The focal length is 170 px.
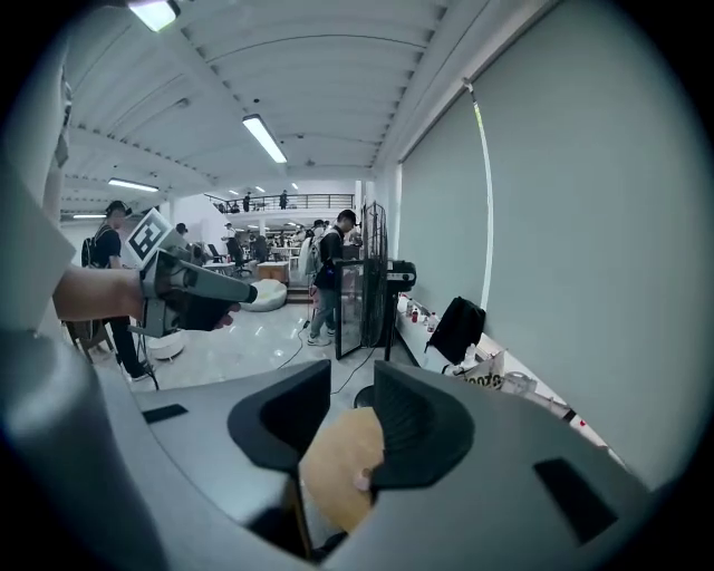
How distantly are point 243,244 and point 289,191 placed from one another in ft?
6.395

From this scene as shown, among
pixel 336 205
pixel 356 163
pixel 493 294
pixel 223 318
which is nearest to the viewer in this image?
pixel 223 318

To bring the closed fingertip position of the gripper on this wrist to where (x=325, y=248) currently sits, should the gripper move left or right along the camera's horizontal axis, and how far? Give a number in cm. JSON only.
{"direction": "left", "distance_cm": 34.2}

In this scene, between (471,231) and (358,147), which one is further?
(358,147)

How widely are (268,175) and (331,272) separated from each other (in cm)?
324.8

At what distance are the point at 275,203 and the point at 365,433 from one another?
16.417 feet

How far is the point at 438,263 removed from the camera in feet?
5.364

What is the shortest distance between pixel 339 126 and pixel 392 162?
99.9 cm

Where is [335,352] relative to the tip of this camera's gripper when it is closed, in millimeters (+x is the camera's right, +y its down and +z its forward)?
(-244, 817, 1795)

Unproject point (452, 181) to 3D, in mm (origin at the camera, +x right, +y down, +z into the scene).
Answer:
(872, -896, 1290)

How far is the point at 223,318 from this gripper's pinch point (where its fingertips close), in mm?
219

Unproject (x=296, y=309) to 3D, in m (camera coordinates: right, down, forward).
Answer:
(-1.144, 0.567, 3.084)

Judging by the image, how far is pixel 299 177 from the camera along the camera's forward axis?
11.004ft

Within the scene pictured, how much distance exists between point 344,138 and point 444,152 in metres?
1.750

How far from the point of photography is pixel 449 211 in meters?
1.406

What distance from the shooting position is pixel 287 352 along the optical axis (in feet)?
6.048

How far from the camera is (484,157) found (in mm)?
868

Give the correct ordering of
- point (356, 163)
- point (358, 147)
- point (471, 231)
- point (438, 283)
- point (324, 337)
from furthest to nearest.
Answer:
point (356, 163) > point (358, 147) > point (324, 337) > point (438, 283) > point (471, 231)

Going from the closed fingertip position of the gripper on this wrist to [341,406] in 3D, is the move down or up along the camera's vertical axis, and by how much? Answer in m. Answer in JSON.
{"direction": "down", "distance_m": 1.000}

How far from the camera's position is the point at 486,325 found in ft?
3.367

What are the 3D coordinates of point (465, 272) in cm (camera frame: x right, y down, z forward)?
(90.4, -5.8, 125.6)

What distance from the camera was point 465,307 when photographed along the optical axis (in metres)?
1.092

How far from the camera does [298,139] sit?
7.205 feet

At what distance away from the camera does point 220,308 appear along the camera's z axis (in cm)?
20.4

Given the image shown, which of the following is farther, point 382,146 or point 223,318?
point 382,146

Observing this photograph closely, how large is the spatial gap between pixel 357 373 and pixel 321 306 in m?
0.885

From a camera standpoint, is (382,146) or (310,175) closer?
(382,146)
